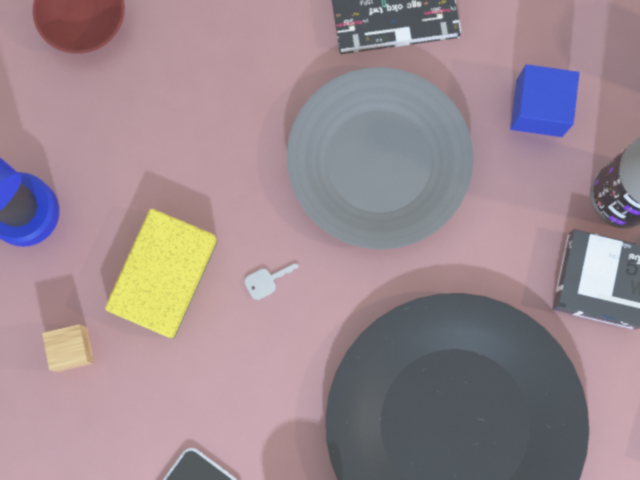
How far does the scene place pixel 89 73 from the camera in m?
1.161

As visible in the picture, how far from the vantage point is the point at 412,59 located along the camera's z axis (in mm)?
1164

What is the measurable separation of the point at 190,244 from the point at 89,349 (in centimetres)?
14.3

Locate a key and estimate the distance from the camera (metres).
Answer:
(265, 282), 1.124 metres

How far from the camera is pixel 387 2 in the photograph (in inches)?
45.49

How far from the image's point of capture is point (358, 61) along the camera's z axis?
1.164m

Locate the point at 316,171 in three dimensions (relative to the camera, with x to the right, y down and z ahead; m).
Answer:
(-0.004, -0.069, 1.136)

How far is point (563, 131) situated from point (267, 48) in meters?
0.312

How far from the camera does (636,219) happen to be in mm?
1086

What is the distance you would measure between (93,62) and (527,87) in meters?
0.441

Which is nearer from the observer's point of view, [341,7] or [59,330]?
[59,330]

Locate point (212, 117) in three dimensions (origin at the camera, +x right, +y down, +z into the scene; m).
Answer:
(-0.110, -0.125, 1.154)

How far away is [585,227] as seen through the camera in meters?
1.138

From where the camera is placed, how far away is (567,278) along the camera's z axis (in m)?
1.103

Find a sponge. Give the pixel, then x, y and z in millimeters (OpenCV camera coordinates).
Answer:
(161,273), at (-154, 33, 1100)

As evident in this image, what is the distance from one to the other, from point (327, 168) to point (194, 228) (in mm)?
148

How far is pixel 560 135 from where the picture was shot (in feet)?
3.758
